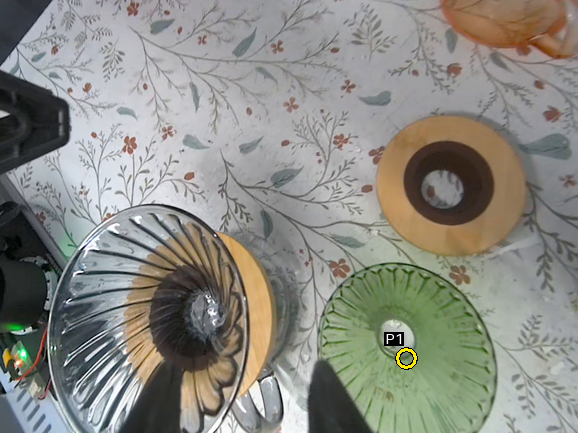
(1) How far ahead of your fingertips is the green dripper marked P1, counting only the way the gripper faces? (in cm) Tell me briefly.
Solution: 12.5 cm or so.
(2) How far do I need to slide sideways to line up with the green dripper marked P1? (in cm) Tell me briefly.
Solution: Roughly 12.0 cm to the right.
